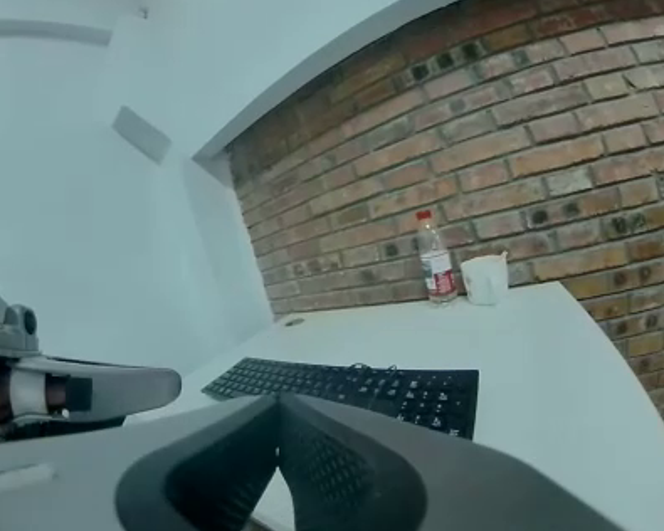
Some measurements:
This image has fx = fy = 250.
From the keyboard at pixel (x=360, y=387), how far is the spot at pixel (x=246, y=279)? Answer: About 68.2 centimetres
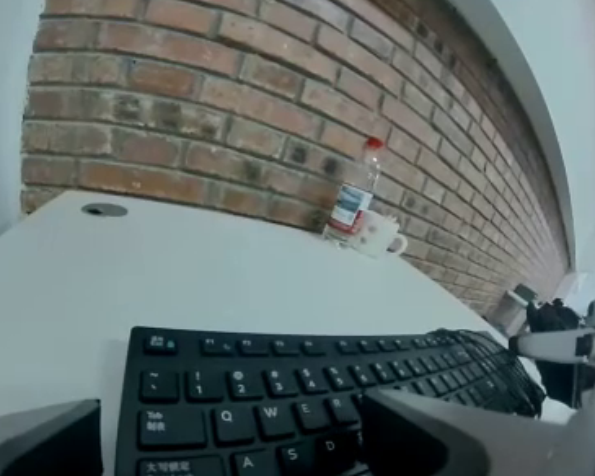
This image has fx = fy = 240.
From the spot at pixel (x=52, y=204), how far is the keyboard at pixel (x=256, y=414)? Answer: About 38.1 centimetres
